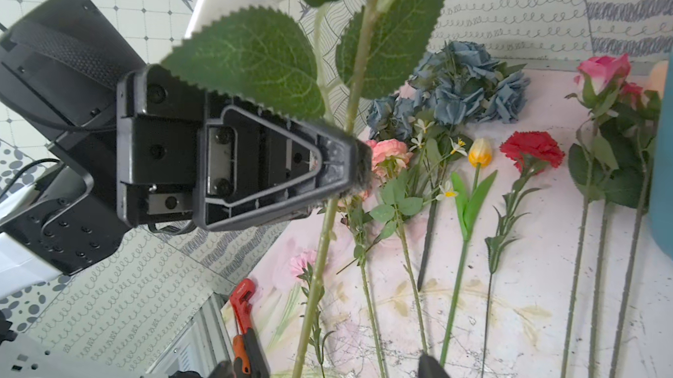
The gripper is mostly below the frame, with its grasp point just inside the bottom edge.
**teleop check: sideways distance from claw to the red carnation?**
right 27.1 cm

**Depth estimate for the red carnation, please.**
approx. 41.9 cm

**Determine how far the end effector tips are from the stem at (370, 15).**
approx. 10.4 cm

